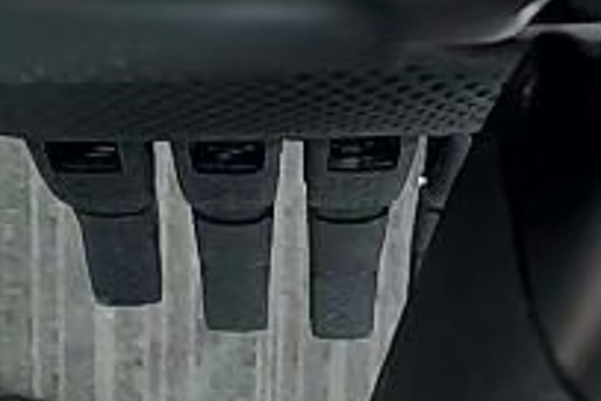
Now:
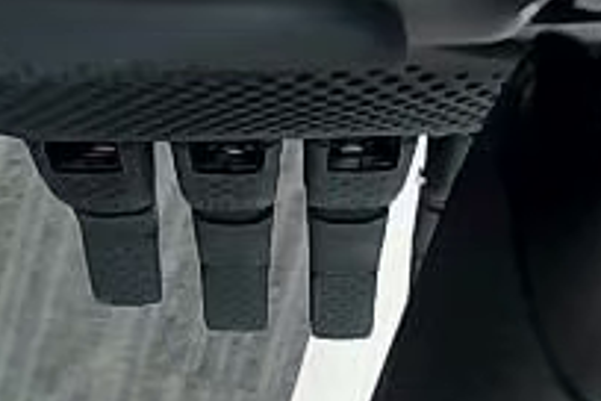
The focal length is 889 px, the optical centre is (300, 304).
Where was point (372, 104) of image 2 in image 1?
on the gripper
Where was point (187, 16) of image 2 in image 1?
on the gripper
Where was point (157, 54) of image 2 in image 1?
on the gripper
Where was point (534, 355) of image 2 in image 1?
on the gripper
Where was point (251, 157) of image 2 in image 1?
on the gripper
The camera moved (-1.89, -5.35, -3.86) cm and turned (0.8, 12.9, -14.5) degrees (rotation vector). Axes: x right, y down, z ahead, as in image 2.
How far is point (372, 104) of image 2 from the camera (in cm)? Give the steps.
Match in image 1: it moves with the camera, so can't triangulate
Depth by eye ≈ 10.6 cm
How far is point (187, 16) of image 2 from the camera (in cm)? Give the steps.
Match in image 1: it moves with the camera, so can't triangulate
Depth by eye ≈ 6.4 cm
